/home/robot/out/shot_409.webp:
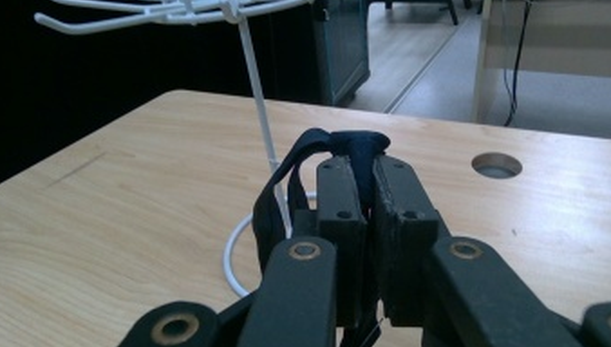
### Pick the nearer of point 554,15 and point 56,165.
point 56,165

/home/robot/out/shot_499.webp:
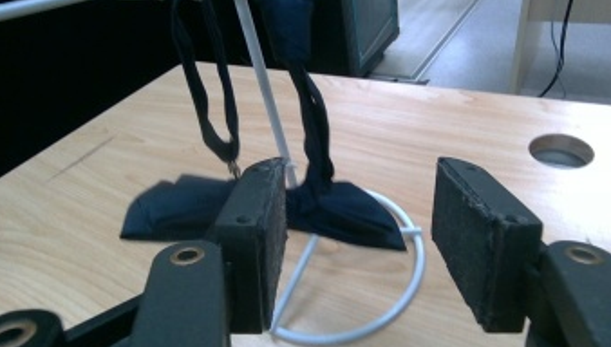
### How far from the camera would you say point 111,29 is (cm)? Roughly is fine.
119

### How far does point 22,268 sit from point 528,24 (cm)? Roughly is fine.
147

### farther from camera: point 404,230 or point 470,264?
point 404,230

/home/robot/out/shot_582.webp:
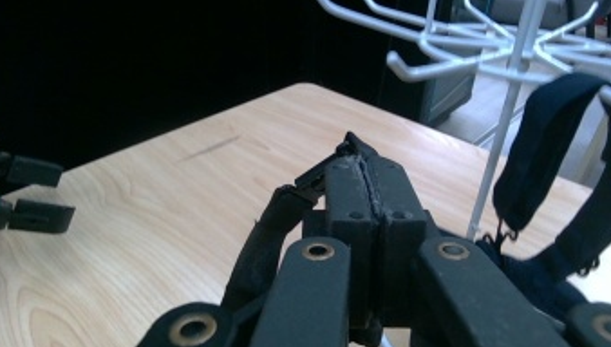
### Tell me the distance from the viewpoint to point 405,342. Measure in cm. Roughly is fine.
27

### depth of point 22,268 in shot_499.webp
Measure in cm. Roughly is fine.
35

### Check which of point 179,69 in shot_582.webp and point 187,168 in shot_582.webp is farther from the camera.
point 179,69 in shot_582.webp

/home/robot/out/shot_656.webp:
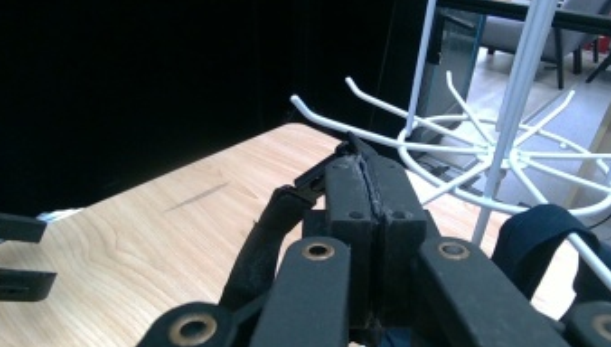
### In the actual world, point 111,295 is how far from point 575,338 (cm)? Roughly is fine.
39

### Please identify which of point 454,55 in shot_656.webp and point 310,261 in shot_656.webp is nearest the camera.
point 310,261 in shot_656.webp

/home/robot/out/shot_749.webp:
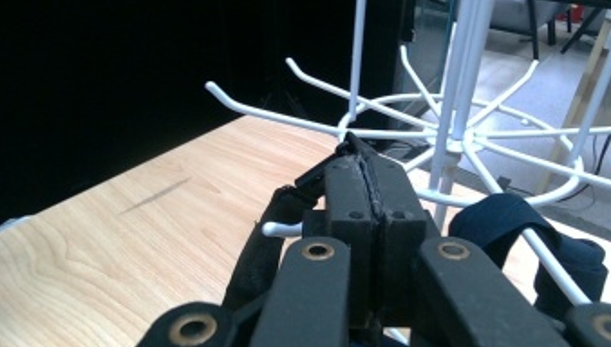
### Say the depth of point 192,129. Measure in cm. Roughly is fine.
139

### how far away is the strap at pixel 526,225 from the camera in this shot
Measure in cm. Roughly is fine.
11

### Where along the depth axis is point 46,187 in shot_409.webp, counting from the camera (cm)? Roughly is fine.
49

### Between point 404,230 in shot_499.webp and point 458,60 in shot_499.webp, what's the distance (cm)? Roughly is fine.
171

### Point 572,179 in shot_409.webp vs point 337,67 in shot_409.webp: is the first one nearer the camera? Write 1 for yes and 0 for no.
1

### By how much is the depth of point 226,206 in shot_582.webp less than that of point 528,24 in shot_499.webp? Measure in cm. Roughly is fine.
86

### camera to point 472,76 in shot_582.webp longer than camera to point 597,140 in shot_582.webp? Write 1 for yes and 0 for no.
1

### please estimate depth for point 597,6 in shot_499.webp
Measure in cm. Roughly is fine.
111

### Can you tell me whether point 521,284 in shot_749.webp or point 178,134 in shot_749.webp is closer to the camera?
point 521,284 in shot_749.webp

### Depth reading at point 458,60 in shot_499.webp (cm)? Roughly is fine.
177

